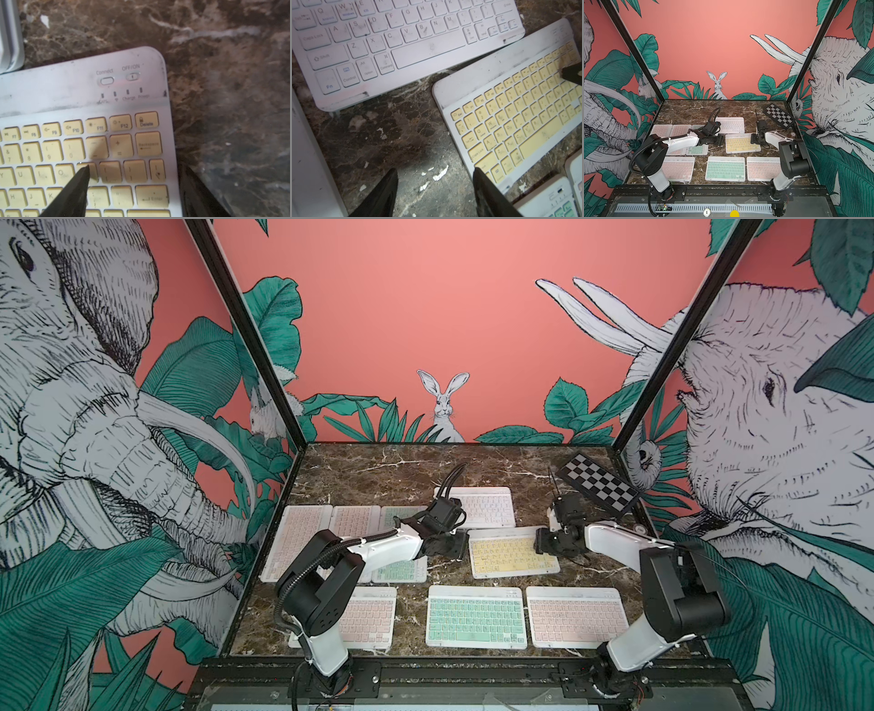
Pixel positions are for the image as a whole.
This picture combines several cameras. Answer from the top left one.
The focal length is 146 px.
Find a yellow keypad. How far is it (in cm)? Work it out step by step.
Location: (17, 159)
Endpoints: (10, 144), (14, 164)
Size in the image = √((14 - 10)² + (164 - 144)²) = 20 px
Physical size ≈ 1.4 cm
Depth = focal length × physical size / size in the image = 146 × 1.4 / 20 = 10.2 cm
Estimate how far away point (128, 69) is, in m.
0.089
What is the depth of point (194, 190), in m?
0.074
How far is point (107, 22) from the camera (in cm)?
9.1
